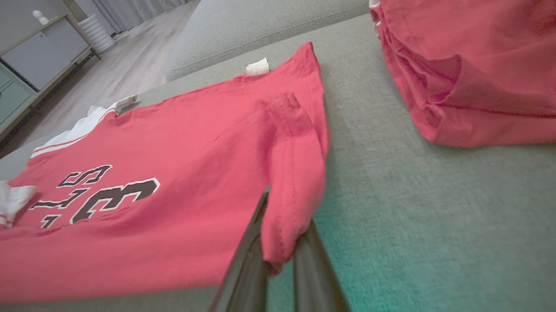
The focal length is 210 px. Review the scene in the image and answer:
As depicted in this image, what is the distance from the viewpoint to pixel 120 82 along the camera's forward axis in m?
1.62

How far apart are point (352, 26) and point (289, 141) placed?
0.889ft

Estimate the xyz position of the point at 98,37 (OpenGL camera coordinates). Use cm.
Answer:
(-213.2, 161.3, -242.6)

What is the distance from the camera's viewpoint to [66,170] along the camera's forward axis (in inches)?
9.08

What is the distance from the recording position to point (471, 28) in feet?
0.47

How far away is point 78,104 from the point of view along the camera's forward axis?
5.386 ft

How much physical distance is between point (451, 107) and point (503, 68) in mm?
36

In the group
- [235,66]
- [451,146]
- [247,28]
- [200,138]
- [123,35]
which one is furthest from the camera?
[123,35]

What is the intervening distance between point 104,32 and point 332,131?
11.728ft

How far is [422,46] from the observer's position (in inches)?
5.89

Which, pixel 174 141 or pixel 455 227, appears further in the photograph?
pixel 174 141

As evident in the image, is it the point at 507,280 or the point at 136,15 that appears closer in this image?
the point at 507,280

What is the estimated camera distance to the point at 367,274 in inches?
4.34

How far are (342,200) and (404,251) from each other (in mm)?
42

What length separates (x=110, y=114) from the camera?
276mm

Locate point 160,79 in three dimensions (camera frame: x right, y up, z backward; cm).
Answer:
(-78.0, 62.2, -140.1)

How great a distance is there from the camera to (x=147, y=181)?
0.576ft

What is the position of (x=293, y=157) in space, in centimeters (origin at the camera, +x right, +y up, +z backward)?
(0.7, 0.7, -10.3)

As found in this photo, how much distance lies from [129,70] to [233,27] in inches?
70.36

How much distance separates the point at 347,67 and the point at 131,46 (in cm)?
294.0

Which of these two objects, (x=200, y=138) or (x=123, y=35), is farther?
(x=123, y=35)

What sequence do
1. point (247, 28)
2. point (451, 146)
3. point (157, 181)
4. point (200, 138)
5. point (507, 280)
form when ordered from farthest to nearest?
point (247, 28) → point (200, 138) → point (157, 181) → point (451, 146) → point (507, 280)

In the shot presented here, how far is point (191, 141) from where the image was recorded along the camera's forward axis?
195 mm
